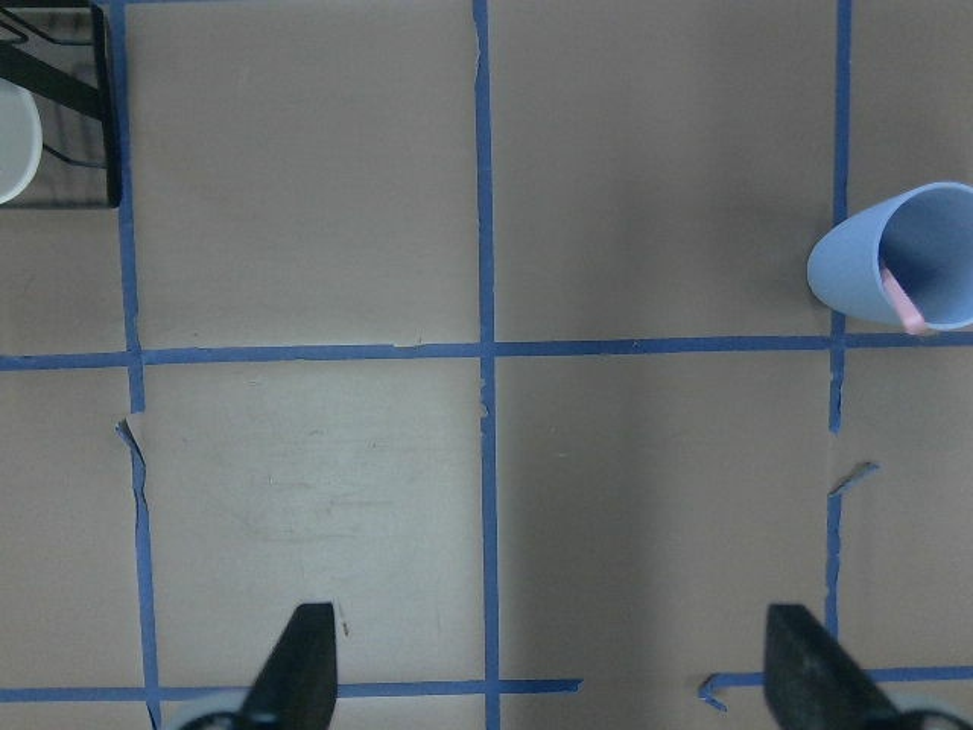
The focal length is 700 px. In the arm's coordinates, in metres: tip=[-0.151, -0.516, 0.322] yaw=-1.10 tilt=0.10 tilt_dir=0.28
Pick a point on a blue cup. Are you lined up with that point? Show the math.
Blue cup: pixel (917, 231)
Spot straight below the gripper: (504, 442)
Offset right in the picture ≈ 0.259 m
Offset up in the picture ≈ 0.133 m
Picture right, in the arm's axes = (cos(yaw), sin(yaw)) = (cos(-1.10), sin(-1.10)) = (0.454, -0.891)
Picture up, in the arm's axes = (-sin(yaw), cos(yaw)) = (0.891, 0.454)
Move = offset right × picture right + offset up × picture up = 0.259 × (0.454, -0.891) + 0.133 × (0.891, 0.454) = (0.236, -0.170) m
Target = tip + move = (-0.151, -0.516) + (0.236, -0.170) = (0.085, -0.686) m
Length of the move = √(0.236² + (-0.170)²) = 0.291 m
Lined up (within 0.02 m)? 0.291 ≥ 0.02, so no
